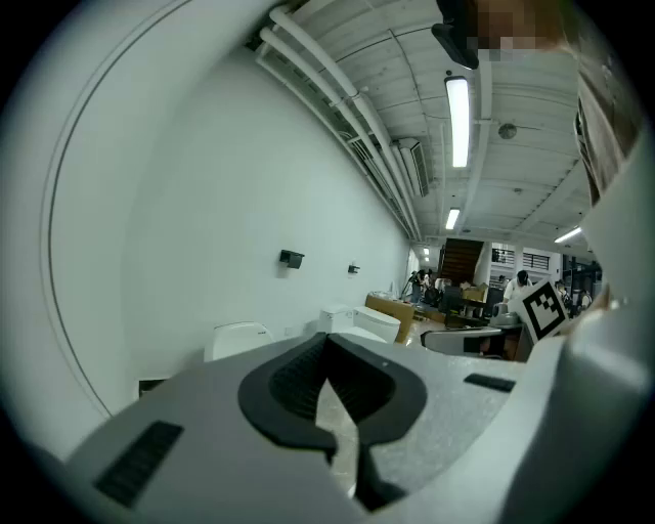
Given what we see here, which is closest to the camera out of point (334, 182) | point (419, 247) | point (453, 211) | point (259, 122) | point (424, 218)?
point (259, 122)

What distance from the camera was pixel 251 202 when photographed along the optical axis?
0.974 meters

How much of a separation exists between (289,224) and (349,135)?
1354 millimetres

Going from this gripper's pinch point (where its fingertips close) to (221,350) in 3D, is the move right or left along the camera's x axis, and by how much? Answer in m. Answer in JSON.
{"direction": "left", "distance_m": 0.538}

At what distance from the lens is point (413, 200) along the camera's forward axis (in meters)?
3.111

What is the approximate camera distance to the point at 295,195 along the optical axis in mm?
1259

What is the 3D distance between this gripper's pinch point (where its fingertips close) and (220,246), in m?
1.019

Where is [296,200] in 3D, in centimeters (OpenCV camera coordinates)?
(-26.4, -51.5, 127.5)

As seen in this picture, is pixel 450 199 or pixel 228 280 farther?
pixel 450 199

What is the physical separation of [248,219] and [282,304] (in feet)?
2.497

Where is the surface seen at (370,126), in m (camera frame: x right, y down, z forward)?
(0.458, -1.383, 1.275)

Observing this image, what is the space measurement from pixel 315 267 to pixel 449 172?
2.621 meters

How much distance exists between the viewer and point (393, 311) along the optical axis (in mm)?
2423

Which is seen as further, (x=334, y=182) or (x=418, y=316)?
(x=418, y=316)

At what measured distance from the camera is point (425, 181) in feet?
7.085

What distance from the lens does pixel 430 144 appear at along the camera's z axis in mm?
1565

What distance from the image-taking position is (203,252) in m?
0.780

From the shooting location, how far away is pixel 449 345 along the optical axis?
135 mm

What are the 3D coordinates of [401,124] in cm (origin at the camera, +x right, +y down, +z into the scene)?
(91.3, -165.1, 141.1)

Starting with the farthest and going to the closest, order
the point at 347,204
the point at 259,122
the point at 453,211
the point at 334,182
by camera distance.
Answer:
the point at 453,211 > the point at 347,204 > the point at 334,182 > the point at 259,122

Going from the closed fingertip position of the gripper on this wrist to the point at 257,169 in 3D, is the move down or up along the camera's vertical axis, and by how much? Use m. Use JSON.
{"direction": "up", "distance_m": 0.700}

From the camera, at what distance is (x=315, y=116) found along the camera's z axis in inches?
49.97

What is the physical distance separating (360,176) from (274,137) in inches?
56.46

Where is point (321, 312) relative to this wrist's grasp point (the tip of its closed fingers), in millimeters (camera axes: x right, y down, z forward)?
(-57, 472, 1361)

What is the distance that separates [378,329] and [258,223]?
185.2cm

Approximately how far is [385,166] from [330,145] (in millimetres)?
864

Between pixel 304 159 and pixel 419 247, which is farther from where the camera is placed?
pixel 419 247
